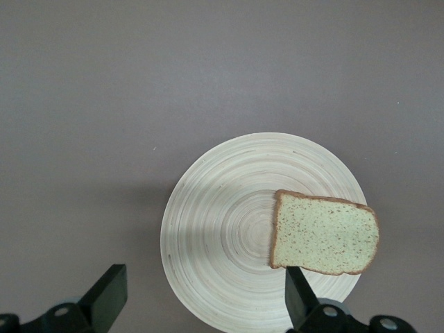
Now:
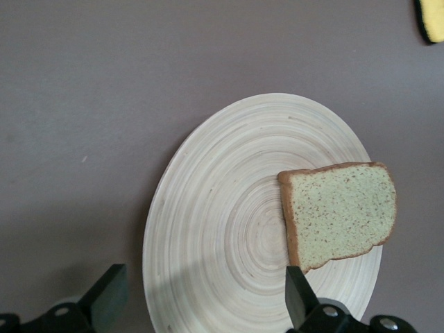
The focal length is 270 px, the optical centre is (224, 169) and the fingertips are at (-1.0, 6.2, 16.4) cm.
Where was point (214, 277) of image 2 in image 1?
[209, 241]
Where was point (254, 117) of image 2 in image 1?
[262, 146]
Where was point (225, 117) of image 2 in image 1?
[238, 143]
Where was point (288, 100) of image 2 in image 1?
[294, 140]
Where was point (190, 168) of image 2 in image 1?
[206, 169]
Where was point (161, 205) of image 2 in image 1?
[181, 186]
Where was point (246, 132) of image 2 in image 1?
[254, 155]
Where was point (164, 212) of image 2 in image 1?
[182, 191]
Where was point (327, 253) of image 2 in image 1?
[298, 261]
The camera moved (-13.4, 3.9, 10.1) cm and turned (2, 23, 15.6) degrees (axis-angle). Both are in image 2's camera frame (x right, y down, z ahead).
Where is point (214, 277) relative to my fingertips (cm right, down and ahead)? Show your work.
Match in image 1: (209, 241)
Lens distortion: small
Corrected for the turn = (209, 241) rotated by (-2, -23, -15.6) degrees = (117, 276)
Parallax in x = 117 - 214 = -97 px
Pixels from centre = 117 - 224 = -107 px
Depth = (focal length * move right - pixels from centre * move ahead) / parallax = (270 * (-13.4) - (-107) * 10.1) / (-97) = (-3618 - (-1080.7)) / (-97) = -2537.3 / (-97) = 26.2 cm
Right of the camera = (x - centre x) * depth / focal length = (214 - 224) * 26.2 / 270 = -1.0 cm
Down from the camera = (y - centre y) * depth / focal length = (277 - 169) * 26.2 / 270 = 10.5 cm
Offset = (right, down, depth) - fingertips = (-1.0, 10.5, 26.2) - (-1.0, 6.2, 16.4) = (0.0, 4.3, 9.8) cm
Between the fingers? no
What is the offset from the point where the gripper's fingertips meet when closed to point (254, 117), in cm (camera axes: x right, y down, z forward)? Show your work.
Match in image 1: (262, 146)
Lens distortion: small
Corrected for the turn = (262, 146) rotated by (-2, -23, -15.6) degrees = (146, 160)
Parallax in x = 146 - 254 = -108 px
Pixels from centre = 146 - 224 = -78 px
Depth = (focal length * move right - pixels from centre * move ahead) / parallax = (270 * (-13.4) - (-78) * 10.1) / (-108) = (-3618 - (-787.8)) / (-108) = -2830.2 / (-108) = 26.2 cm
Right of the camera = (x - centre x) * depth / focal length = (254 - 224) * 26.2 / 270 = 2.9 cm
Down from the camera = (y - centre y) * depth / focal length = (117 - 169) * 26.2 / 270 = -5.0 cm
Offset = (right, down, depth) - fingertips = (2.9, -5.0, 26.2) - (-1.0, 6.2, 16.4) = (3.9, -11.2, 9.8) cm
Between the fingers? no
